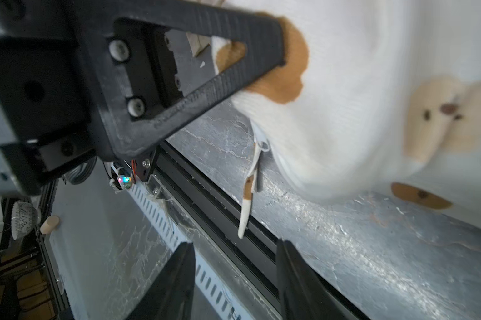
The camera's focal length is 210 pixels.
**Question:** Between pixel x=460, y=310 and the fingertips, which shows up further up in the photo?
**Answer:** the fingertips

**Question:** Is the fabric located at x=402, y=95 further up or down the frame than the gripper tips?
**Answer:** up

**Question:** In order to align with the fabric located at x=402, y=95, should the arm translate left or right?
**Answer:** right

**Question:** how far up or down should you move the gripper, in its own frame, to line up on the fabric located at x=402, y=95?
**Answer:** up 6.6 cm

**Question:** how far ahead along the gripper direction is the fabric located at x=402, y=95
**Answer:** 0.8 cm

